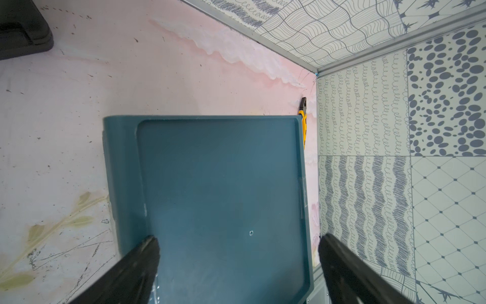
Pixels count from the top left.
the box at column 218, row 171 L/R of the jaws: left
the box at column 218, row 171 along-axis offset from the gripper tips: 5 centimetres
